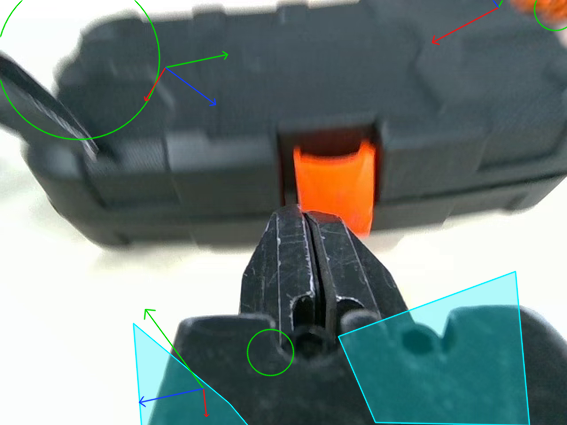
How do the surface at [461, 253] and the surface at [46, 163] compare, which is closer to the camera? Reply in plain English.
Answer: The surface at [46, 163] sits closer.
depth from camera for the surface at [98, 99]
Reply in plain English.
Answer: Estimated at 5.6 inches.
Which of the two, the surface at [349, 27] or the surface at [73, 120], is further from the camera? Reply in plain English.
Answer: I think the surface at [349, 27].
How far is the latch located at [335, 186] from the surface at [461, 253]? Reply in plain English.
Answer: I get 2.8 inches.
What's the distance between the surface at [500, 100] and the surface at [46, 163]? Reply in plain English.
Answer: The distance is about 6.6 inches.
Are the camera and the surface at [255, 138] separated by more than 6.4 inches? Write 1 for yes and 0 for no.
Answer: 0
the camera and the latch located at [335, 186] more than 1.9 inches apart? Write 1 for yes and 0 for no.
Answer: 1
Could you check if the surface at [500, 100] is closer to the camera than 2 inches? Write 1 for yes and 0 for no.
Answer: 0
